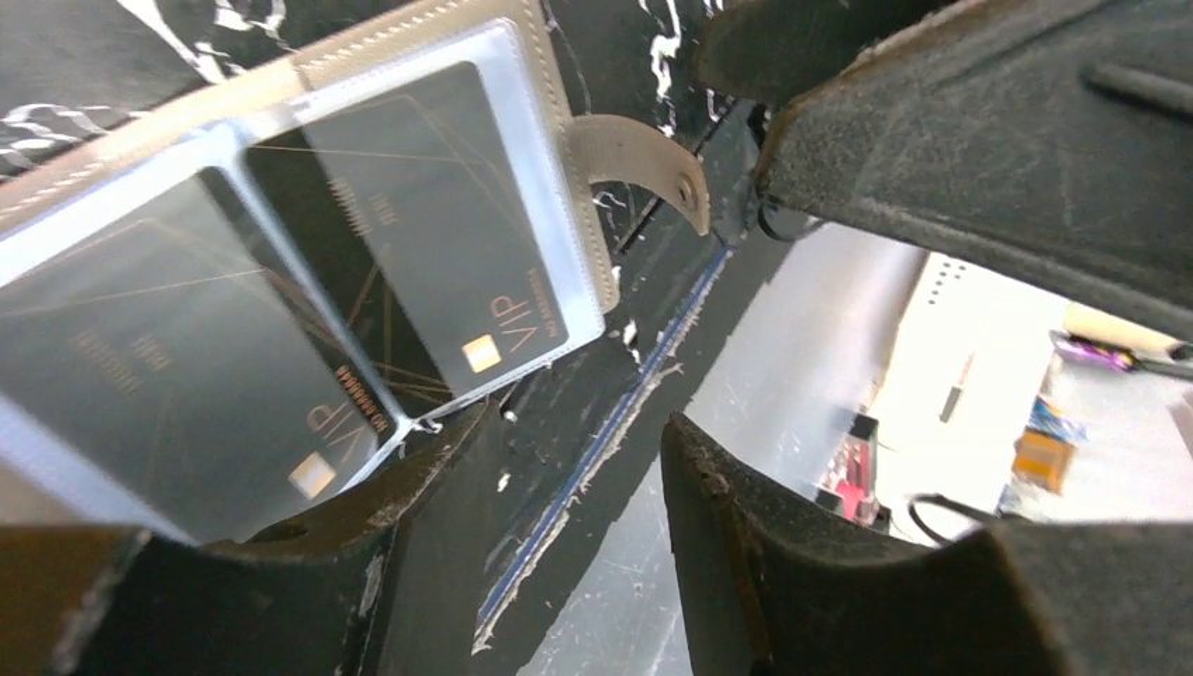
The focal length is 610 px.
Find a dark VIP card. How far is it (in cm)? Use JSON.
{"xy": [387, 179], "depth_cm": 14.5}
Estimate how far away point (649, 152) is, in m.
0.16
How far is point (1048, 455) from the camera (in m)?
2.13
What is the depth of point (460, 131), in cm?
14.5
